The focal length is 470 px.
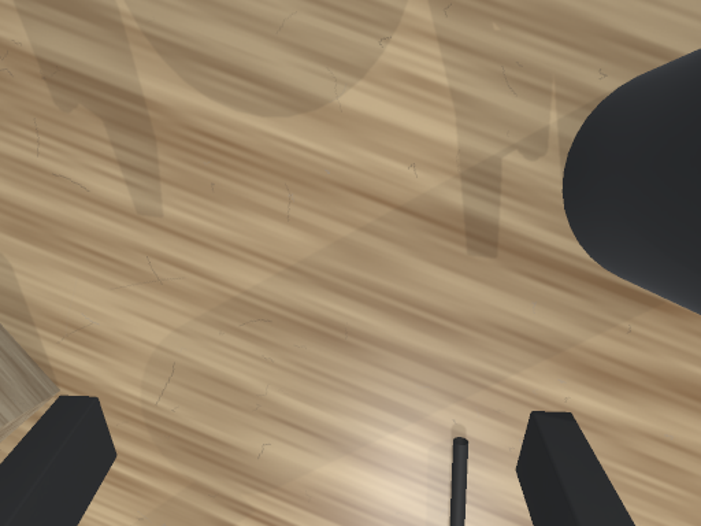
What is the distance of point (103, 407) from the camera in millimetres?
167

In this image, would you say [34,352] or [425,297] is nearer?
[425,297]

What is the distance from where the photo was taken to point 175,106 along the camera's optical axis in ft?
0.47

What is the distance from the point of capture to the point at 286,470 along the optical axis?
16.3 cm

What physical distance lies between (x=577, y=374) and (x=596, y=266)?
34 mm

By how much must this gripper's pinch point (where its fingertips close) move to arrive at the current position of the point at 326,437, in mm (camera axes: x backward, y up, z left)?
(-55, -21, 0)

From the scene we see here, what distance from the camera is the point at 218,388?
160 mm

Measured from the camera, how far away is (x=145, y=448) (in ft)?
0.55

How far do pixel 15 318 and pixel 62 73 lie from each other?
0.09m

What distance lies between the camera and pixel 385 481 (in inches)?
6.26

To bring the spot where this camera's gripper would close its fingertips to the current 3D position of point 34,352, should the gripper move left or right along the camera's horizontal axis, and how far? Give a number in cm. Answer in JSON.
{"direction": "left", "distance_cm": 10.4}

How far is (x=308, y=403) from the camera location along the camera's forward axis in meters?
0.16

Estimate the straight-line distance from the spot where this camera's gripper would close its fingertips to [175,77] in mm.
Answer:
113

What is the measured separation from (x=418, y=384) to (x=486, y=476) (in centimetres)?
3.9

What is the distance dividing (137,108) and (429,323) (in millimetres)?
114

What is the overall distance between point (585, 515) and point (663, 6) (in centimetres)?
12.8

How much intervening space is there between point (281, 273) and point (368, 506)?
0.284ft

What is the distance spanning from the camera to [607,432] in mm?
147

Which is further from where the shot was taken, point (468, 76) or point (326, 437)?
point (326, 437)

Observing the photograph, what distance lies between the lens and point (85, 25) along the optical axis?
14.3 centimetres

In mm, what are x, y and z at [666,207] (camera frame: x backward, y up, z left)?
(-82, 10, -56)

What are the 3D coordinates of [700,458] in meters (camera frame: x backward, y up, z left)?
(-0.145, -0.061, -0.109)

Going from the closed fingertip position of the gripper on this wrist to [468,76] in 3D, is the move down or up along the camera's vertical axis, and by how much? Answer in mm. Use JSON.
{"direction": "up", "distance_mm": 92}

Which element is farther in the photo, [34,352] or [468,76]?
[34,352]

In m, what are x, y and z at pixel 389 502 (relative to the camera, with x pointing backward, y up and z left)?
(-0.160, -0.082, -0.013)
